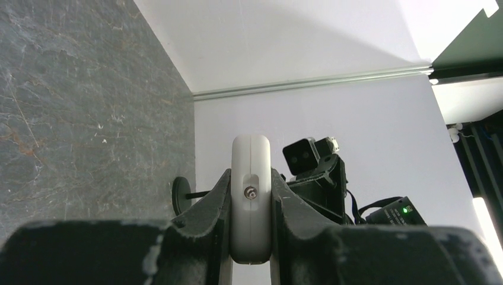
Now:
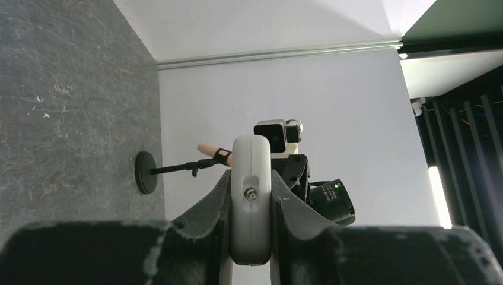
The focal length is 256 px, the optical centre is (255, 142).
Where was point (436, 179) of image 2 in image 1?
[482, 210]
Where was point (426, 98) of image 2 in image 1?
[463, 124]
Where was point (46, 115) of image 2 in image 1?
[104, 140]
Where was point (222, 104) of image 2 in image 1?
[252, 132]
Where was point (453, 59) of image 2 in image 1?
[489, 83]
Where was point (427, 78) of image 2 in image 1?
[462, 103]
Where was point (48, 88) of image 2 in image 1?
[107, 117]
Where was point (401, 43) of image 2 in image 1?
[431, 69]
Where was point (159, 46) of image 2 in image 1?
[196, 79]
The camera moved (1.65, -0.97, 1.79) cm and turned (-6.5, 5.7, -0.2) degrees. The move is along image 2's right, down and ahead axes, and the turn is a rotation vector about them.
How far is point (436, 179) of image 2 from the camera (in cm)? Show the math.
Same point in image 1: (482, 210)
Lens distortion: small
With the camera's turn undone = (482, 210) rotated by (6.5, -5.7, 0.2) degrees = (436, 176)
Parallax in y = 176 - 179 = -3 px, too small to triangulate
Depth by eye ~ 237.9 cm
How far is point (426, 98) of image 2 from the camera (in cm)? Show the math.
Same point in image 1: (463, 124)
Lens distortion: small
With the camera's turn undone = (463, 124) rotated by (6.5, -5.7, 0.2) degrees = (426, 97)
Parallax in y = 97 - 98 = -1 px, too small to triangulate
Depth by eye ~ 233.0 cm
